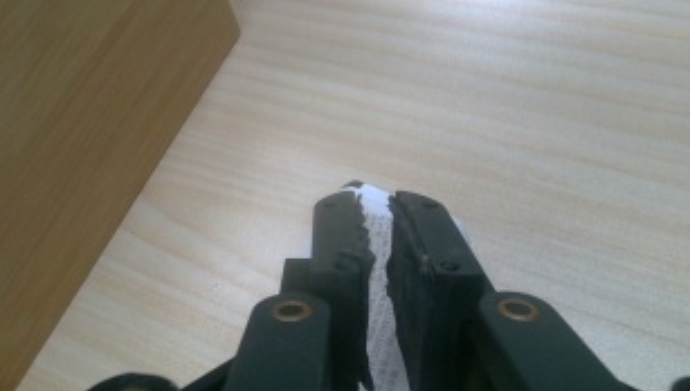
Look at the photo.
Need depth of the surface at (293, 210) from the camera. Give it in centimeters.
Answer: 15.3cm
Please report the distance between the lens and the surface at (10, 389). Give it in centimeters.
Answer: 13.4cm
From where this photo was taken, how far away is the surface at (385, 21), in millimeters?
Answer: 185mm
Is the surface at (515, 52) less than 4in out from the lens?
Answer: no
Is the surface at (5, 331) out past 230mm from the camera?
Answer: no
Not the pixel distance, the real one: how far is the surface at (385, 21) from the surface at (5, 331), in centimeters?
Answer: 15.8cm
